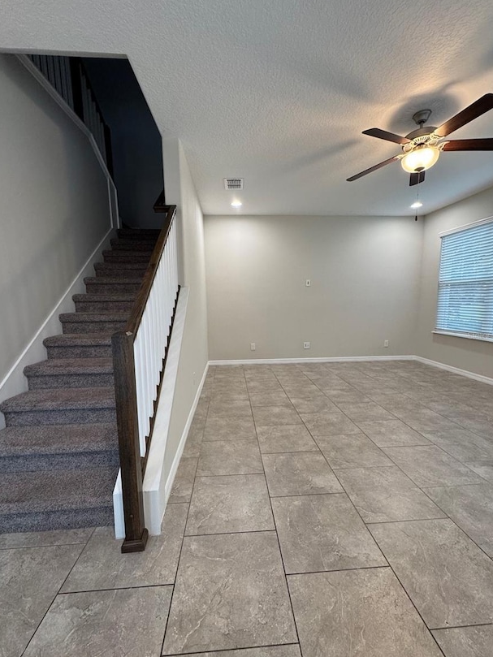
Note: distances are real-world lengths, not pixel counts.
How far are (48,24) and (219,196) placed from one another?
8.79 ft

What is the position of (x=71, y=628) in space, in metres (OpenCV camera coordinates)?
(-0.67, 1.16, 1.02)

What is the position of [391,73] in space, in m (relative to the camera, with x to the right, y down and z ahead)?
(0.98, -1.71, 1.86)

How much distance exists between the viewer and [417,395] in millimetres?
3540

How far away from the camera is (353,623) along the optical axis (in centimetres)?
103

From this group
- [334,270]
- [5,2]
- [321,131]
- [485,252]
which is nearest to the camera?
[5,2]

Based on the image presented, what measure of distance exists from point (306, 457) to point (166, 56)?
295 centimetres

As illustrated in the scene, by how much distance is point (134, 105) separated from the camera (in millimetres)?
5304

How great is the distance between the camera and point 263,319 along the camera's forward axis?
522cm

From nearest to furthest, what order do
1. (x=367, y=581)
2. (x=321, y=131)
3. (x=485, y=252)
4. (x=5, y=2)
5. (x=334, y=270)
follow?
(x=367, y=581)
(x=5, y=2)
(x=321, y=131)
(x=485, y=252)
(x=334, y=270)

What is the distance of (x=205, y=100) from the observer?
6.92ft

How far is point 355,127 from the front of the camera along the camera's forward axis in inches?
97.2

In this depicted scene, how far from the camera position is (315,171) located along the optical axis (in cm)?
333

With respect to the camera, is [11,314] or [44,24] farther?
[11,314]

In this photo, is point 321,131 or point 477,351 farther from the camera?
point 477,351

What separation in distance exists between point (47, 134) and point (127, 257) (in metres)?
1.44

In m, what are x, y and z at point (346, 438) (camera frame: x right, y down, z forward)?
(0.92, 1.02, 2.45)

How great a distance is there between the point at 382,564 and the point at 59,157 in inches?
165

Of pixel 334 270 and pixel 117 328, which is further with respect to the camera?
pixel 334 270

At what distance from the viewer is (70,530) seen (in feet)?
4.84

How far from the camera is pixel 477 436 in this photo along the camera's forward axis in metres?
2.47

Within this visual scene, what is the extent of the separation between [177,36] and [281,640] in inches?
116

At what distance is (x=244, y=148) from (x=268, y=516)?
10.5 feet
